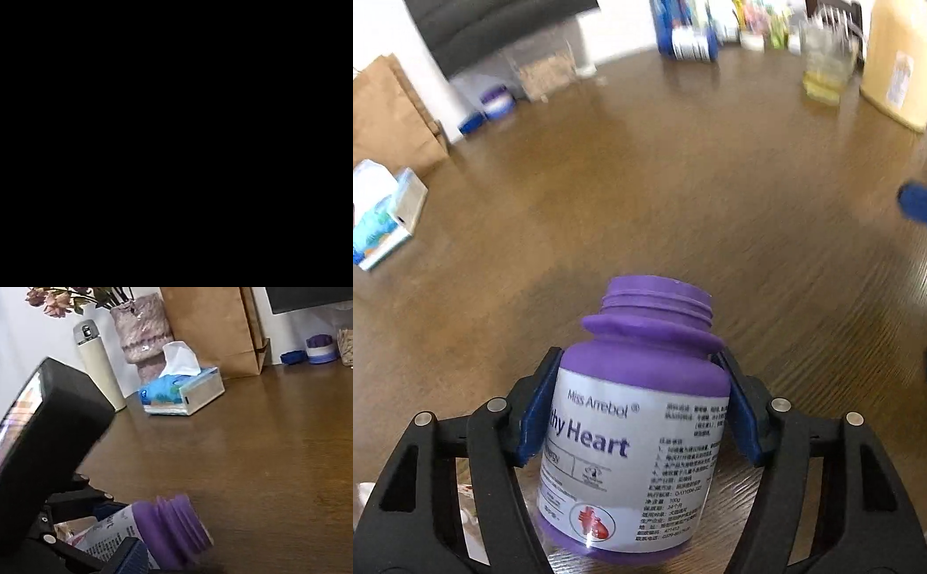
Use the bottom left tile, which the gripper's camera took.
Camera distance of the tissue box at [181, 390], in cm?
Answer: 52.9 cm
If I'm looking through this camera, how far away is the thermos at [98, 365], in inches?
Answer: 29.3 in
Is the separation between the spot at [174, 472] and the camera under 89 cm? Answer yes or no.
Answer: yes
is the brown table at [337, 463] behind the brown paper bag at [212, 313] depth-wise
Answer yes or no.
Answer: no
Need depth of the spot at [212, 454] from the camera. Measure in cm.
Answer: 38.3 cm
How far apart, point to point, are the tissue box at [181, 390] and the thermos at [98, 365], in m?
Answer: 0.306 m
